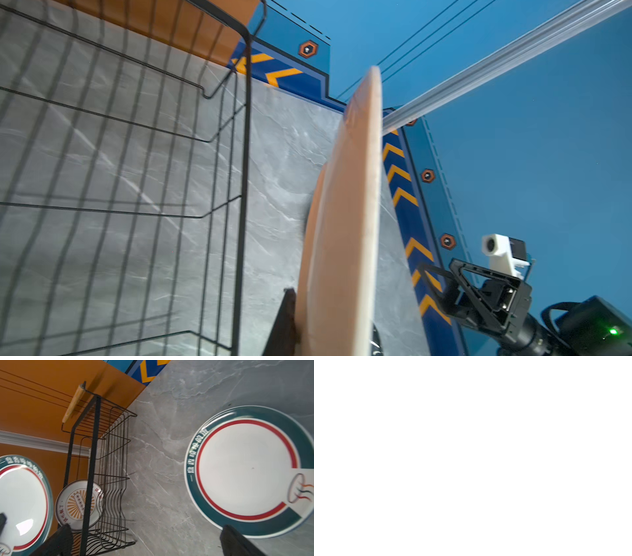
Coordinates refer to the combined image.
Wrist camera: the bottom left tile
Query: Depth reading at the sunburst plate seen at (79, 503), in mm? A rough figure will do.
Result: roughly 576 millimeters
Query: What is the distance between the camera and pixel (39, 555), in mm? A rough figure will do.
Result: roughly 66 millimeters
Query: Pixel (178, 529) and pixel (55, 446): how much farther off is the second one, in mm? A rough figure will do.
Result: roughly 485 millimeters
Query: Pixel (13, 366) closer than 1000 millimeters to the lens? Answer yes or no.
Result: yes
